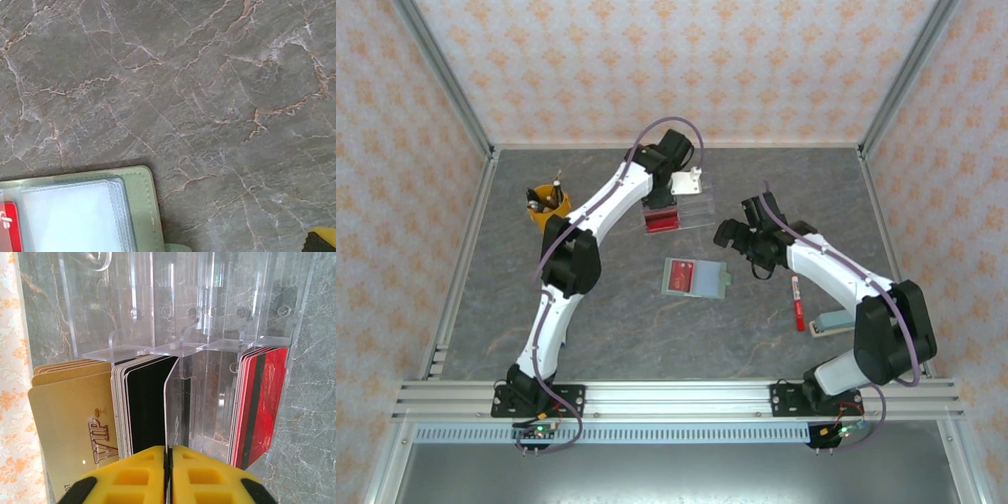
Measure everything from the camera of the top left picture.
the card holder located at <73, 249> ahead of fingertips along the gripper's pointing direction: 77 mm
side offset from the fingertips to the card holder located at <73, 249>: 25 mm left
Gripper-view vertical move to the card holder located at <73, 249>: down
